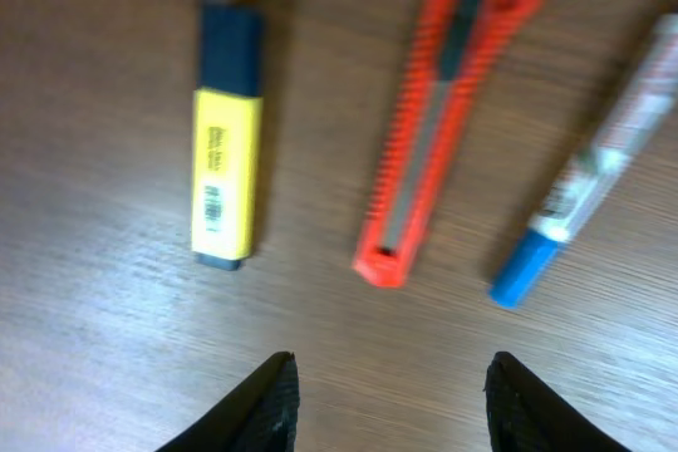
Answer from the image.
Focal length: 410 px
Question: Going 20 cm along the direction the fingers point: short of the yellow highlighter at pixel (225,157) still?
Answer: No

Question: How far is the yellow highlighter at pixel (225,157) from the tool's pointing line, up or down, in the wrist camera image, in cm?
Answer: up: 2.2

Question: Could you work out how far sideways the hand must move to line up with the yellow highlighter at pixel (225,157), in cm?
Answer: left: 7.3

